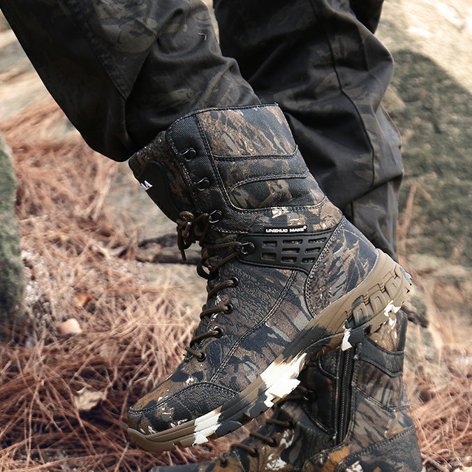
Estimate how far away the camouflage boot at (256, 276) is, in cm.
333.7
